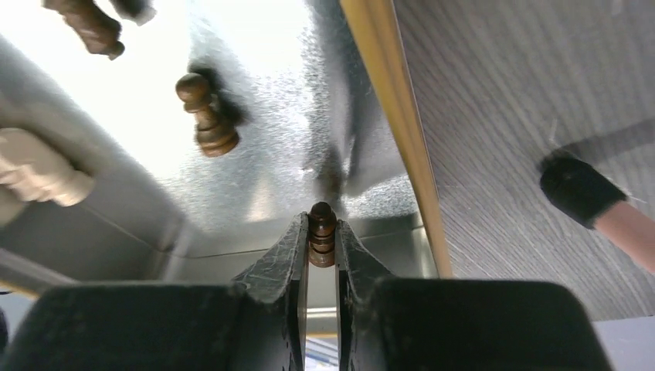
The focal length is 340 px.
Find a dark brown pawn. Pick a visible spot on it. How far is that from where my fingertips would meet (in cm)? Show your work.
Where the fingertips would meet: at (322, 224), depth ≈ 14.9 cm
Dark brown pawn: at (217, 137), depth ≈ 12.4 cm
Ahead = object depth - fingertip depth = 12.4 - 14.9 = -2.5 cm
Right of the fingertips ≈ -3.9 cm
Down from the fingertips ≈ -3.5 cm
Straight-line distance = √(ahead² + right² + down²) = √((-2.5)² + (-3.9)² + (-3.5)²) = 5.8 cm
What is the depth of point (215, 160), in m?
0.158
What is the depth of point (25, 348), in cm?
3.0
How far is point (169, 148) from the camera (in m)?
0.154
